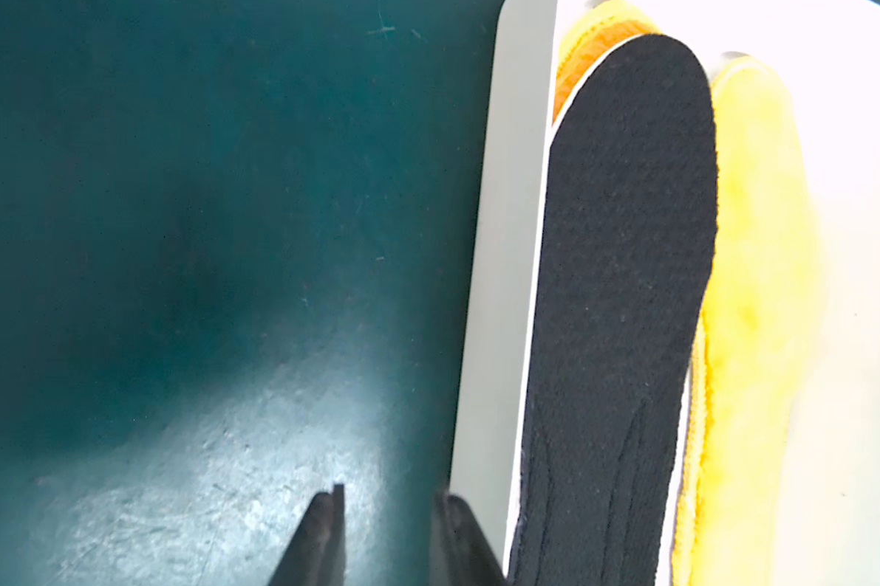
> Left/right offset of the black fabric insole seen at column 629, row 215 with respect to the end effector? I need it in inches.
3.1 inches to the right
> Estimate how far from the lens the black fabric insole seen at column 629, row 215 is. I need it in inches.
about 6.6 inches
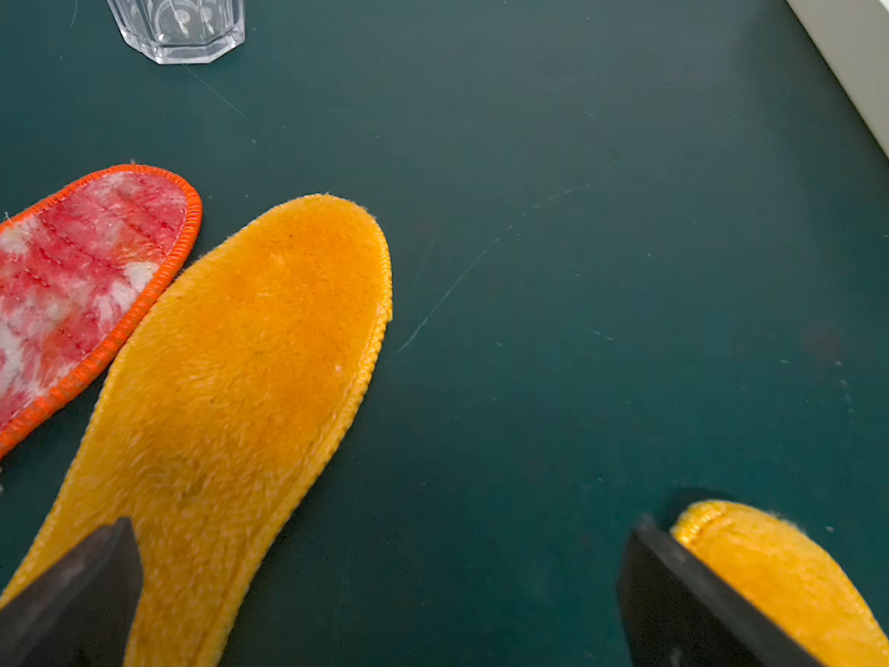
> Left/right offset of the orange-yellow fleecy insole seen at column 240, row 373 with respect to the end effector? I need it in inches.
1.8 inches to the left
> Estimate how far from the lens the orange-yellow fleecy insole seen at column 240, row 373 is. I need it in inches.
about 6.4 inches
